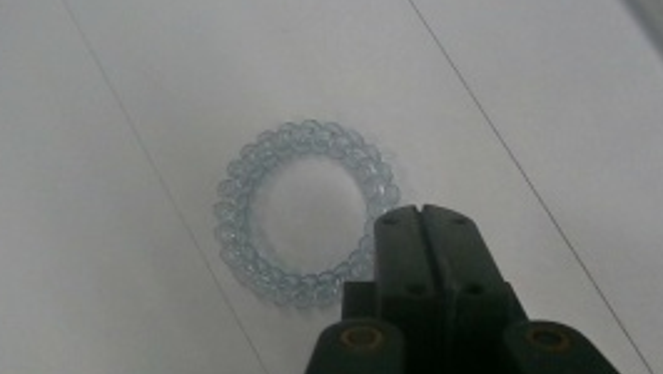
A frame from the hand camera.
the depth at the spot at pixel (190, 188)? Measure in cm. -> 17.0 centimeters or so.
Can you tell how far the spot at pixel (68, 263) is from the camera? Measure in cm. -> About 17.5 centimeters.
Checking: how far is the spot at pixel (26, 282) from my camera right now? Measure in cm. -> About 17.7 centimeters from the camera.
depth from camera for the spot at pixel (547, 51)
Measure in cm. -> It's about 15.3 centimeters away.
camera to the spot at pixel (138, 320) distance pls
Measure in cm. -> Depth: 16.8 centimeters.
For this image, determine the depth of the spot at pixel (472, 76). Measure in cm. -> The camera is 15.6 centimeters from the spot at pixel (472, 76).
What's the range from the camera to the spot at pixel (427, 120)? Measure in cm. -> 15.7 centimeters, roughly.
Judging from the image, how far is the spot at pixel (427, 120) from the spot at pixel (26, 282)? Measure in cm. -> I get 13.6 centimeters.
